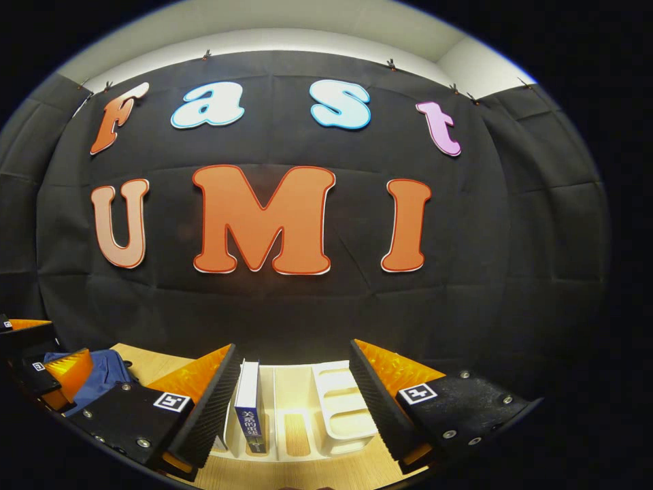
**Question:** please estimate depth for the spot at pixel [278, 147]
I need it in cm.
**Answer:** Estimated at 53.4 cm.

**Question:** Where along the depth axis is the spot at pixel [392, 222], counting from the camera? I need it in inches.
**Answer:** Roughly 24.0 in.

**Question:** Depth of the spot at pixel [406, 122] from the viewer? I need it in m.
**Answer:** Maybe 0.608 m.

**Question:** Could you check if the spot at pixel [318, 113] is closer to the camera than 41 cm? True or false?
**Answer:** False.

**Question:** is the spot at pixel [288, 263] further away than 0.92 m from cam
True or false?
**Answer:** False.

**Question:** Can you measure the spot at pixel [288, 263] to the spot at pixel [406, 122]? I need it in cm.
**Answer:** I'd say 66.3 cm.

